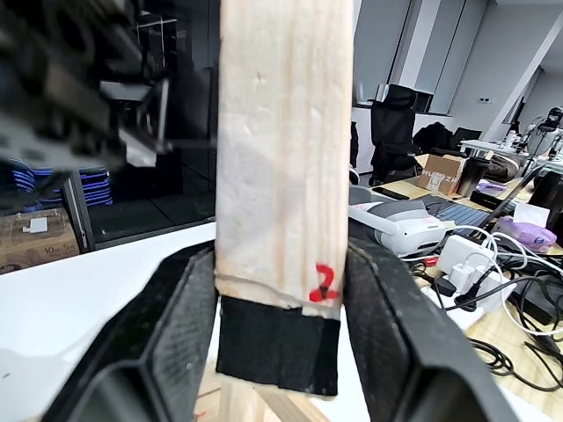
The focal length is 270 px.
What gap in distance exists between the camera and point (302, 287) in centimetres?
8.2

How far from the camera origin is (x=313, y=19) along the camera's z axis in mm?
79

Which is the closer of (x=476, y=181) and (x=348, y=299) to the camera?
(x=348, y=299)

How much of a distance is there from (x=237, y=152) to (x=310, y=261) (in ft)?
0.132

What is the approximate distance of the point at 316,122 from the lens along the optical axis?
8.0 cm

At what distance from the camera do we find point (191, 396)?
6.9cm

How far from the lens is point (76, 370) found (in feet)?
0.163

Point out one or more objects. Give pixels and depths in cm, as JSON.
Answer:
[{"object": "raised leg", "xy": [281, 158], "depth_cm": 8.1}]

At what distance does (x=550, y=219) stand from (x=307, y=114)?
1.136m

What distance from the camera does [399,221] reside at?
0.564 metres

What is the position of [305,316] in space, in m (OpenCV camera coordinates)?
(0.008, 0.028, 0.083)

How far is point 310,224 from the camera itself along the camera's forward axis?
0.081 meters

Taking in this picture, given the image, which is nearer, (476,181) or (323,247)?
(323,247)

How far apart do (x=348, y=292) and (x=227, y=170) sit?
0.053 m

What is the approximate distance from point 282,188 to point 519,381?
0.512m

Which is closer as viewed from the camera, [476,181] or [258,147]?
[258,147]

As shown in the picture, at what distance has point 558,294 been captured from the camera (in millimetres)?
546

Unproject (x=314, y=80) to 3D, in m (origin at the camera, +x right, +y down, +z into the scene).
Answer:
(0.010, -0.043, 0.080)
